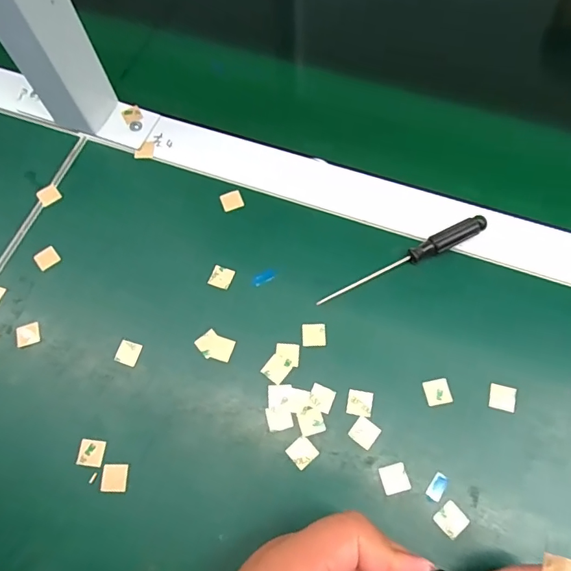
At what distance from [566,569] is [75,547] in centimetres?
25.5

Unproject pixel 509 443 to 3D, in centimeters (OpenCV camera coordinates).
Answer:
(13.8, 9.8, 28.7)

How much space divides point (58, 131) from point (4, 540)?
30.4 cm

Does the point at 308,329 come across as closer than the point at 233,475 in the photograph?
No

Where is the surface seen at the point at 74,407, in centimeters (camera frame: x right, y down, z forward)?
(-13.8, 7.9, 30.4)

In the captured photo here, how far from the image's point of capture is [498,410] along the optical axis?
0.294 m

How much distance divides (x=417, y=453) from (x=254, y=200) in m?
0.213

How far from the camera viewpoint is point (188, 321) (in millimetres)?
323

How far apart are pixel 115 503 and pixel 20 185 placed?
9.90 inches

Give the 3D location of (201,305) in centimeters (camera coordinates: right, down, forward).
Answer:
(-5.9, 1.4, 32.8)

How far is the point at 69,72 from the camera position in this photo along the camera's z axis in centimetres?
33.5

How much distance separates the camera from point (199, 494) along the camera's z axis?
28.4cm

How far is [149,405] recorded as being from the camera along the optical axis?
301 mm

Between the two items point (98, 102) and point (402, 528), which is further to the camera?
point (98, 102)

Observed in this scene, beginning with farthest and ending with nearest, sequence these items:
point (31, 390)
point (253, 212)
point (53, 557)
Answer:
1. point (253, 212)
2. point (31, 390)
3. point (53, 557)

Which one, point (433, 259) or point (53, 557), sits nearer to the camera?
point (53, 557)

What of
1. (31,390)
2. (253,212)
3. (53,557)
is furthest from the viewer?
(253,212)

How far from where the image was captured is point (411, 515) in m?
0.274

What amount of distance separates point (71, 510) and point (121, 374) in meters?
0.084

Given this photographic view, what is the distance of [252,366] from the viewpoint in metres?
0.310

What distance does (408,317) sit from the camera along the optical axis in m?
0.317

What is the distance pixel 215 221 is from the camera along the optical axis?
35.6 cm

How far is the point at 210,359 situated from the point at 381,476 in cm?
13.1
